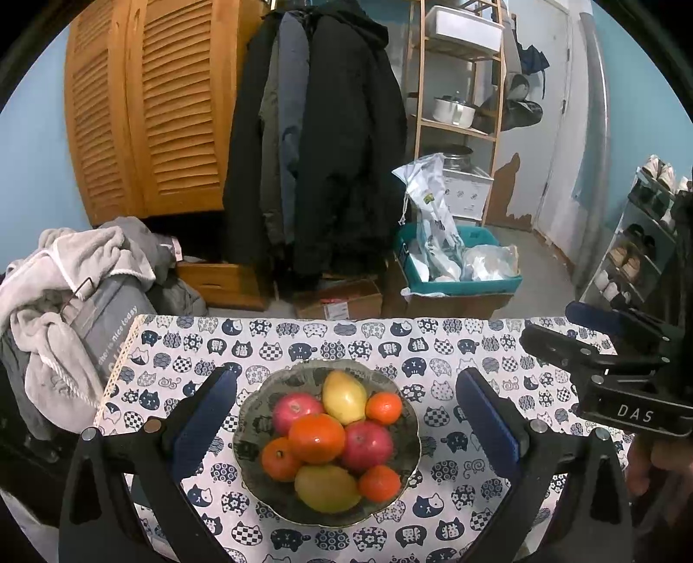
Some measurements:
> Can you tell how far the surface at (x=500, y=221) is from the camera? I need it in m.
1.696
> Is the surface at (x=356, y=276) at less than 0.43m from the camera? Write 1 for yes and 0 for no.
0
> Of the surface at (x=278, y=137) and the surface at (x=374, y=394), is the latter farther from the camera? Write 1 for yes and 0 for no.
0
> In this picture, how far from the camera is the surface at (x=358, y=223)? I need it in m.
0.714
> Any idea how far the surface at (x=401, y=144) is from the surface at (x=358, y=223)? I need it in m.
0.248
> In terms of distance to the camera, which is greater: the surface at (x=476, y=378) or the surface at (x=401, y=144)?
surface at (x=401, y=144)
